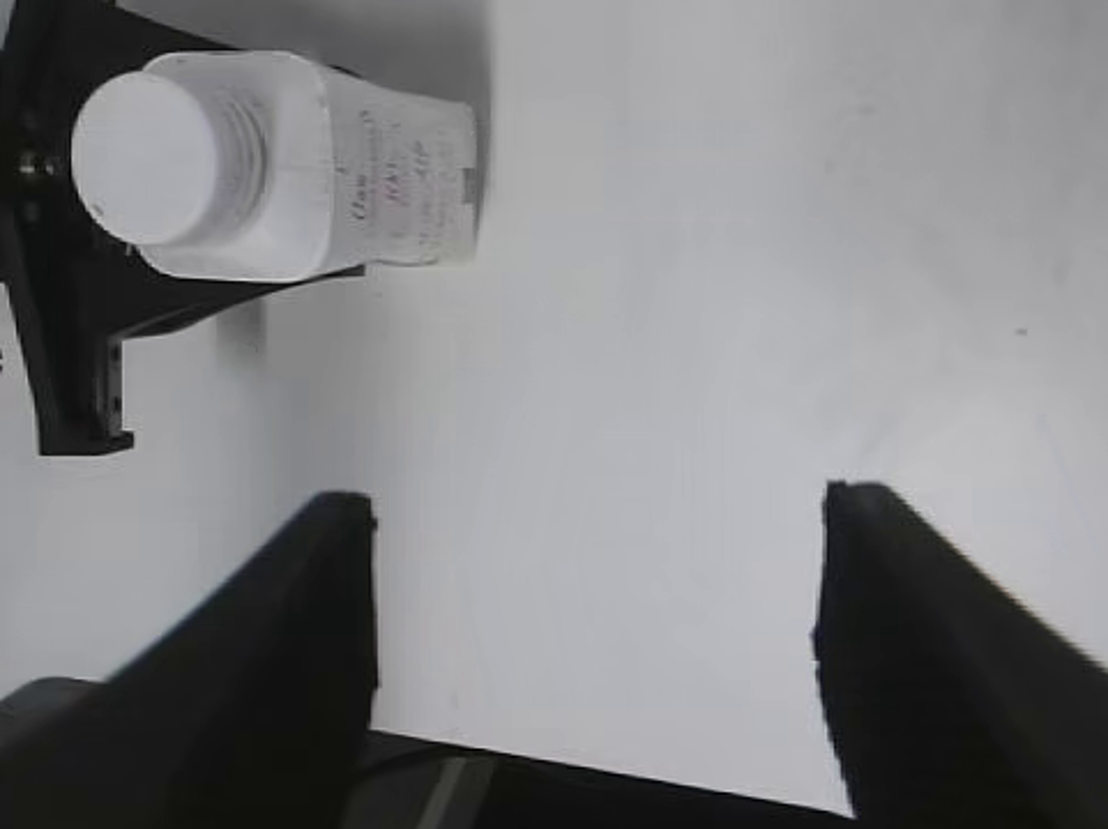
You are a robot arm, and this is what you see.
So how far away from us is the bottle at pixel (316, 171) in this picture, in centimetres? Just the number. 29.0
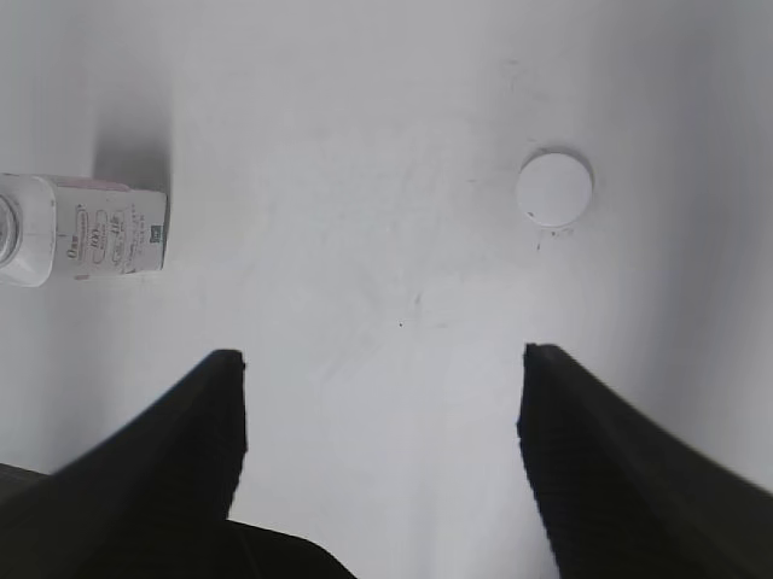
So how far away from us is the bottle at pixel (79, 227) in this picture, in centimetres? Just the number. 32.2
